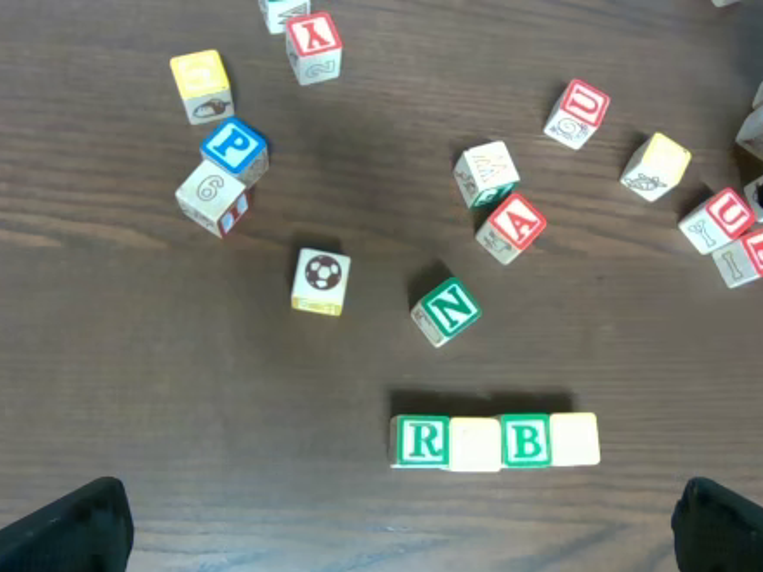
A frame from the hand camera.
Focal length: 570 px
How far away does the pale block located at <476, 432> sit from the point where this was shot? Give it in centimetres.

Roughly 32.2 cm

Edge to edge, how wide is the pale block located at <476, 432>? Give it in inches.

Roughly 1.2 in

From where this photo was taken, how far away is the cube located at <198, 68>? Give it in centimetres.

Roughly 34.8 cm

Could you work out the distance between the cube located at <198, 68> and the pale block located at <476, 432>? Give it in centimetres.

Roughly 27.8 cm

